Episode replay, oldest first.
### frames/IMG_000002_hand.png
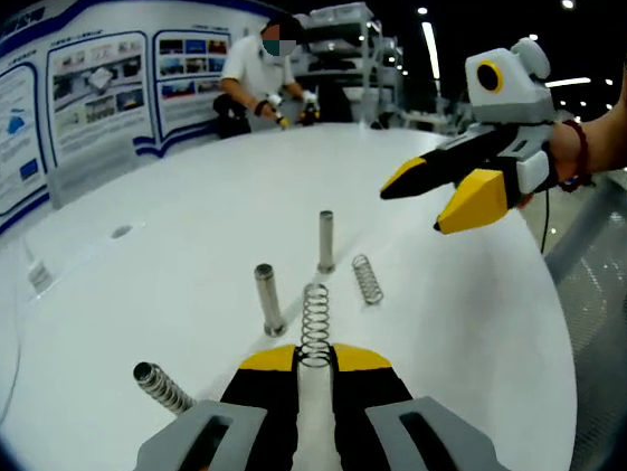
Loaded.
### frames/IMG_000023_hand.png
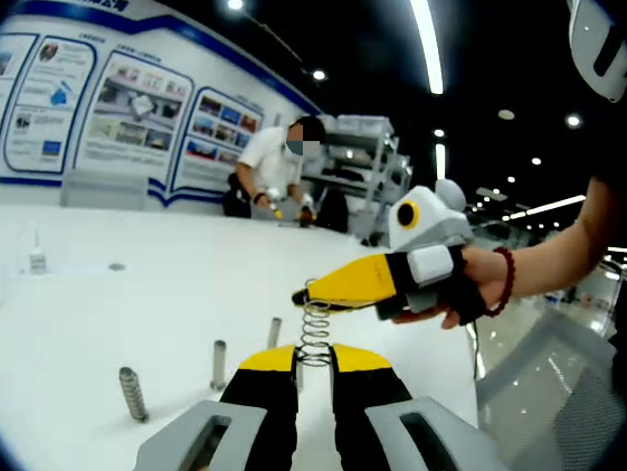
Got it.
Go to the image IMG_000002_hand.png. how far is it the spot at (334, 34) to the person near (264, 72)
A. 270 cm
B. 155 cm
B
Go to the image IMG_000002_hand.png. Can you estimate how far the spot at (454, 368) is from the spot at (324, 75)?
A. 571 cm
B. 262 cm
B
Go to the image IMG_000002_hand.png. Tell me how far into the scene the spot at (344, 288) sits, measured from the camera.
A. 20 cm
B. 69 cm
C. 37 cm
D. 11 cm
A
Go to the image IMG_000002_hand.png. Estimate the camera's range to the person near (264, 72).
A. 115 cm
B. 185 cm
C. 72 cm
A
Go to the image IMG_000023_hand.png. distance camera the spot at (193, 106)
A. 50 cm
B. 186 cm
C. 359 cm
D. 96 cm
B
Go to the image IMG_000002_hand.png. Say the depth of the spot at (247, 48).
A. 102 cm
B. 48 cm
A
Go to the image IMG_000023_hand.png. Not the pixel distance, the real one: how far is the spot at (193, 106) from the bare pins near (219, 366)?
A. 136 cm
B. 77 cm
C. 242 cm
C
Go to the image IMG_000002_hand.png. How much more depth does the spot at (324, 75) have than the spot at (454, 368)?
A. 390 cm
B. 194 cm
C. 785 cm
B
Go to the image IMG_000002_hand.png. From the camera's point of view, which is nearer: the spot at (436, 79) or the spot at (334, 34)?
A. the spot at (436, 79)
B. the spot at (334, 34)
B
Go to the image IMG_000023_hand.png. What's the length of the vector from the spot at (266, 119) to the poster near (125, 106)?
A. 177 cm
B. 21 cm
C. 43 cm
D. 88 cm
A
